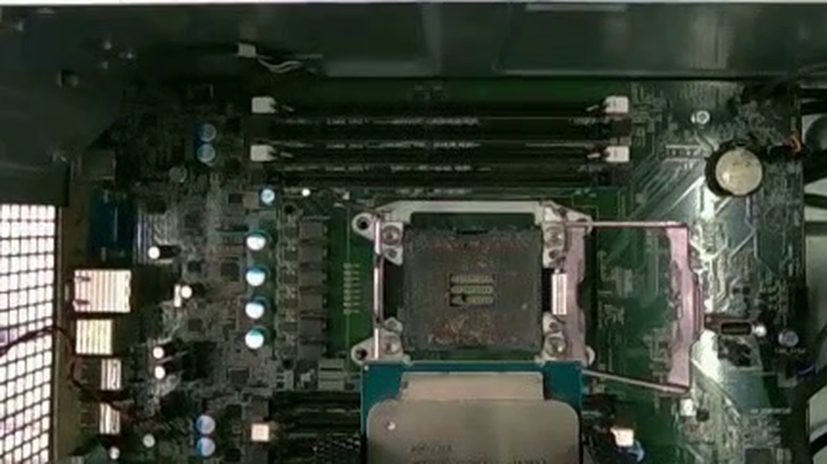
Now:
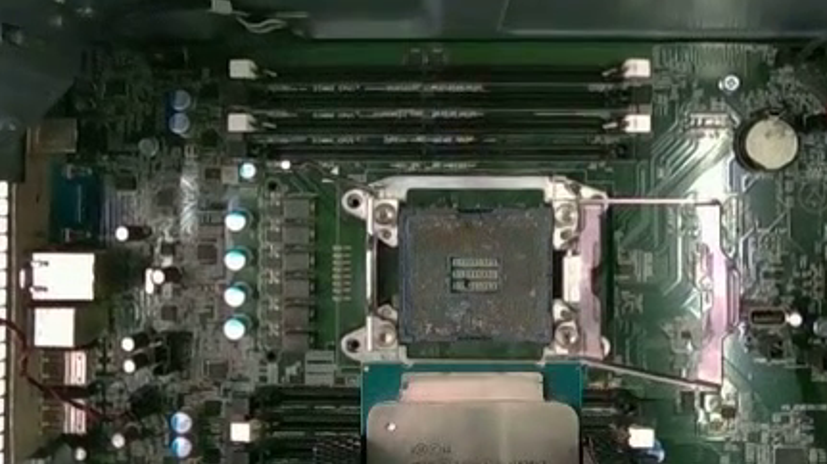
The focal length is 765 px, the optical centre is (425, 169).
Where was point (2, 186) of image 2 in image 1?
[50, 210]
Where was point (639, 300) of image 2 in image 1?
[621, 312]
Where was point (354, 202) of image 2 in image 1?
[363, 224]
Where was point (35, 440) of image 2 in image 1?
[74, 439]
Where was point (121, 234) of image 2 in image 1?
[153, 253]
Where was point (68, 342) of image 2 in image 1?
[106, 350]
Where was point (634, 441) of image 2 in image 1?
[618, 441]
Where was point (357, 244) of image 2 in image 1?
[366, 262]
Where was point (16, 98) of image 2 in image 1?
[68, 133]
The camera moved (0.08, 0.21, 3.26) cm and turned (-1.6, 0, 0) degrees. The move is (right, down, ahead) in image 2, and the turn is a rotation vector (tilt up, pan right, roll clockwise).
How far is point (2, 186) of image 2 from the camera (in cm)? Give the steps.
In image 1: (50, 210)
Lens distortion: small
Without the rotation = (50, 210) rotated by (1.6, 0, 0) degrees = (50, 189)
Parallax in x = 50 - 2 = 48 px
Pixels from centre = 50 - 425 = -375 px
Depth = (focal length * move right - pixels from centre * move ahead) / parallax = (765 * 0.08 - (-375) * 3.26) / 48 = (61.2 - (-1222.5)) / 48 = 1283.7 / 48 = 26.7 cm
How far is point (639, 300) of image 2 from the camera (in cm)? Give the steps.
In image 1: (621, 312)
Lens distortion: small
Without the rotation = (621, 312) rotated by (1.6, 0, 0) degrees = (620, 290)
Parallax in x = 620 - 639 = -19 px
Pixels from centre = 620 - 425 = 195 px
Depth = (focal length * move right - pixels from centre * move ahead) / parallax = (765 * 0.08 - 195 * 3.26) / (-19) = (61.2 - 635.7) / (-19) = -574.5 / (-19) = 30.2 cm
